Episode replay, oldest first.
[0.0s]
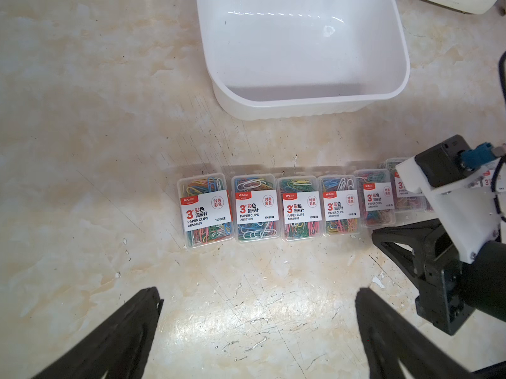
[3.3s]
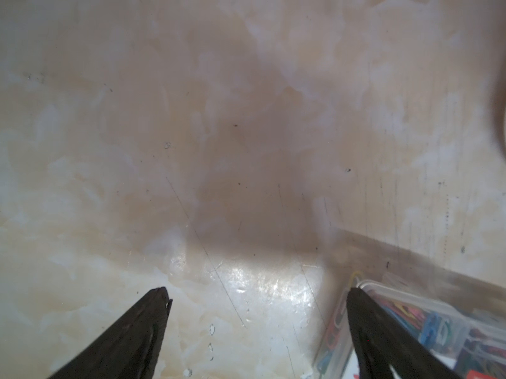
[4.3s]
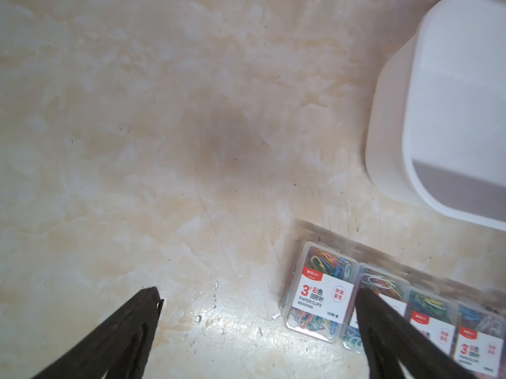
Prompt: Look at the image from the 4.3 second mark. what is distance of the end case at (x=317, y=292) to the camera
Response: About 179 mm

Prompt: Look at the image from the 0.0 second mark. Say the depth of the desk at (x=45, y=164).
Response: About 212 mm

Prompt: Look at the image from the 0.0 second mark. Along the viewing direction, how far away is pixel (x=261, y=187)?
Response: About 237 mm

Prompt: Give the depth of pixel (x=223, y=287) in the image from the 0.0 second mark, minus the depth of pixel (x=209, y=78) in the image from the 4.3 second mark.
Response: 46 mm

